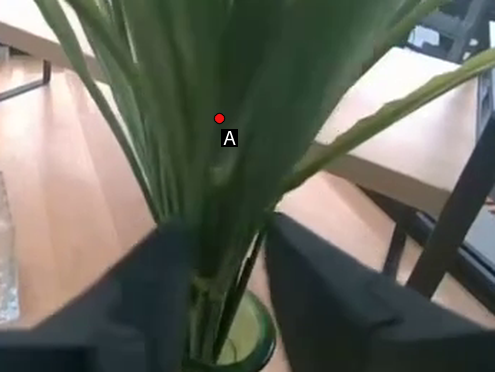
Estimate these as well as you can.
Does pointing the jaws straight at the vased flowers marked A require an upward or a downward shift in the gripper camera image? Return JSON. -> {"answer": "up"}
